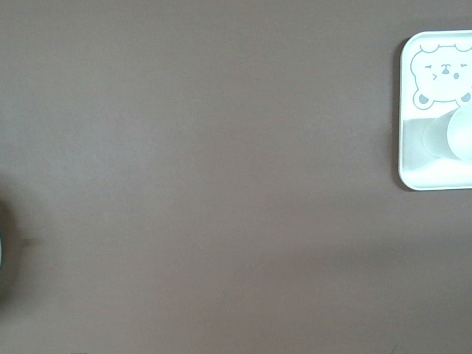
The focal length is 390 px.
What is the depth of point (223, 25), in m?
0.542
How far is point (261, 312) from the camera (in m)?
0.604
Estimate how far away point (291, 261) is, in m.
0.593
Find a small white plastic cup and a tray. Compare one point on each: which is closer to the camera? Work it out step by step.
Small white plastic cup: at (469, 133), depth ~ 49.7 cm
Tray: at (471, 85), depth ~ 55.7 cm
Depths: 49.7 < 55.7
Closer to the camera: small white plastic cup
